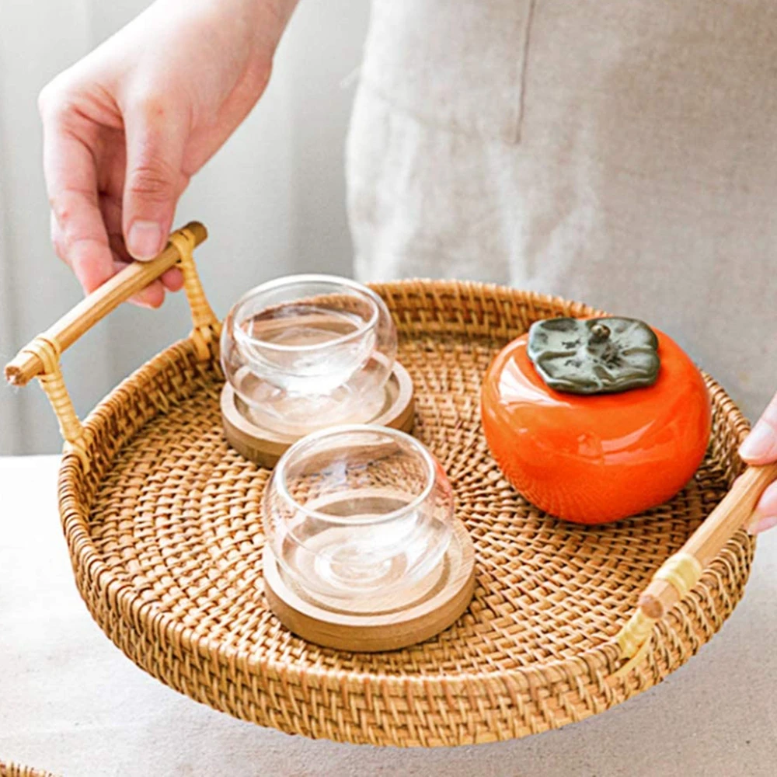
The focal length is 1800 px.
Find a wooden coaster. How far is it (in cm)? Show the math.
Pixel: (388, 621)
Opposite edges: (280, 618), (473, 590)
Size in the image = sqrt((473 - 280)**2 + (618 - 590)**2) = 195 px
Real size ~ 7.9 cm
Distance from the camera = focal length * real size / size in the image = 1800 * 7.9 / 195 = 72.9 cm
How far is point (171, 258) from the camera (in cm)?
89.1
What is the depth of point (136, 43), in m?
0.892
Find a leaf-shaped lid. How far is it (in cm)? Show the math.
Pixel: (594, 353)
Opposite edges: (527, 350), (659, 360)
Size in the image = sqrt((659 - 527)**2 + (360 - 350)**2) = 132 px
Real size ~ 5.9 cm
Distance from the camera = focal length * real size / size in the image = 1800 * 5.9 / 132 = 80.5 cm
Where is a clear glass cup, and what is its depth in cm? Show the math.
Pixel: (357, 515)
Opposite edges: (264, 524), (452, 504)
Size in the image = sqrt((452 - 264)**2 + (524 - 504)**2) = 189 px
Real size ~ 8.0 cm
Distance from the camera = focal length * real size / size in the image = 1800 * 8.0 / 189 = 76.2 cm
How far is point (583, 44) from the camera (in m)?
0.931
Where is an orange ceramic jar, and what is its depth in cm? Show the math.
Pixel: (596, 437)
Opposite edges: (484, 430), (706, 440)
Size in the image = sqrt((706 - 484)**2 + (440 - 430)**2) = 222 px
Real size ~ 9.7 cm
Distance from the camera = focal length * real size / size in the image = 1800 * 9.7 / 222 = 78.6 cm
